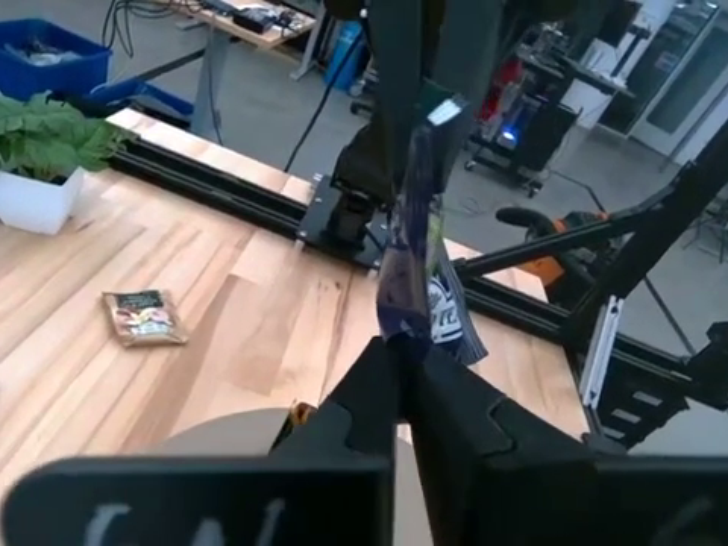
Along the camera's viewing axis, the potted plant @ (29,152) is 0.437 metres out.
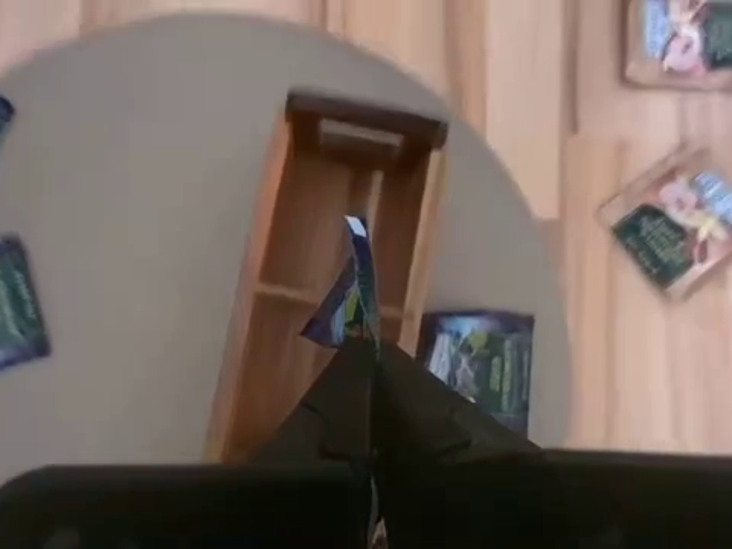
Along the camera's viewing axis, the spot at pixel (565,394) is 0.269 metres out.
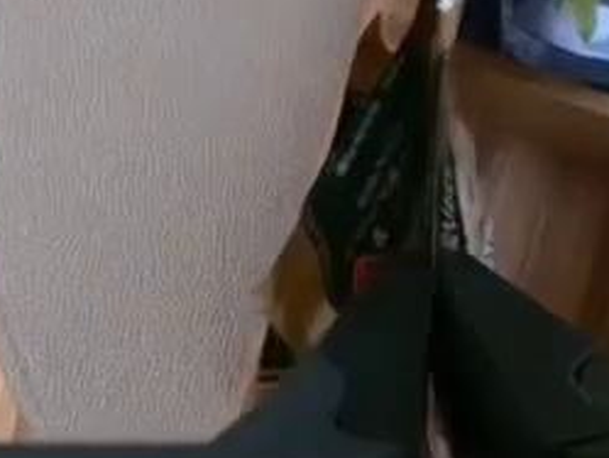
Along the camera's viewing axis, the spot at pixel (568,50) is 0.136 metres out.
